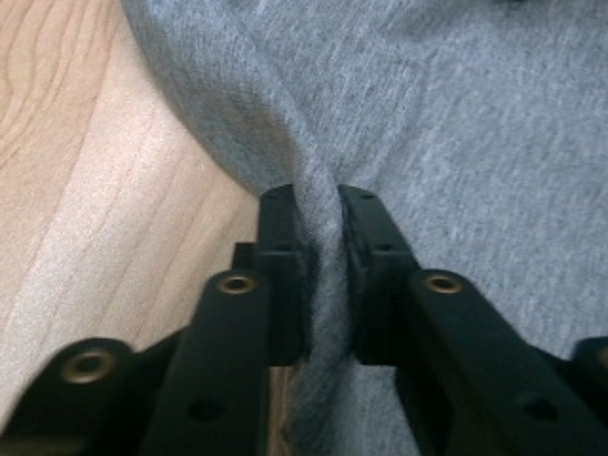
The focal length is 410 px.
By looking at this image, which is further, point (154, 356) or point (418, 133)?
point (418, 133)

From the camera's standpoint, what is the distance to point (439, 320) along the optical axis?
0.06 m

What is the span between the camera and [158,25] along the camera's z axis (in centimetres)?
9.9

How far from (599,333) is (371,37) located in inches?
3.67

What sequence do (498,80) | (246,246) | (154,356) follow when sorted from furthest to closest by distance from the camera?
1. (498,80)
2. (246,246)
3. (154,356)

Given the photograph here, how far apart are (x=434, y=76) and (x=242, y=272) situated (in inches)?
3.03

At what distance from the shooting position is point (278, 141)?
9.8 cm

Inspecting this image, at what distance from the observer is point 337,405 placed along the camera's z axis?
86 mm

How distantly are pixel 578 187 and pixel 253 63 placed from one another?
8.8 centimetres

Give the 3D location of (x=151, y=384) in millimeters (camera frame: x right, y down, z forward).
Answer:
(-23, 24, 62)

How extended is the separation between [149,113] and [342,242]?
6.9cm

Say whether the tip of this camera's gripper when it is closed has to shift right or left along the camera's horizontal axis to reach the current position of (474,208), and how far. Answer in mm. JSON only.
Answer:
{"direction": "right", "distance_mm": 37}

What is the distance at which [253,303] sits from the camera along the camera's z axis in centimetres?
6.8

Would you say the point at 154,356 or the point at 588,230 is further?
the point at 588,230

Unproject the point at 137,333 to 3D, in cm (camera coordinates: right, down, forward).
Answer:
(-4.2, 2.7, 10.2)

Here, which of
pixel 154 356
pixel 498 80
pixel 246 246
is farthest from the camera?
pixel 498 80

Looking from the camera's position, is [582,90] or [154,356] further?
[582,90]

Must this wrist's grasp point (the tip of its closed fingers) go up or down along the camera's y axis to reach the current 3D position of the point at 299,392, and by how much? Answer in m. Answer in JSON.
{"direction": "down", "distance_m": 0.030}

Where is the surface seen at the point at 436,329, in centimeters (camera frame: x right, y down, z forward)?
(2.0, 1.5, 6.3)

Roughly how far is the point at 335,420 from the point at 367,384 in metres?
0.01

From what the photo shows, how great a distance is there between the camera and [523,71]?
12.0 cm

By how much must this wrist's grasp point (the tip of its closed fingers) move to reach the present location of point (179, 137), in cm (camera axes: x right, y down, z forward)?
(-4.0, -2.7, 0.3)

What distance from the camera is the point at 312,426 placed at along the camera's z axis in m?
0.08

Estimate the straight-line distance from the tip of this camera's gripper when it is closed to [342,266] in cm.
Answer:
2.5

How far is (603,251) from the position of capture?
0.349 feet

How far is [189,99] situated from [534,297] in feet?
0.32

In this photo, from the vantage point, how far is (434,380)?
0.06 metres
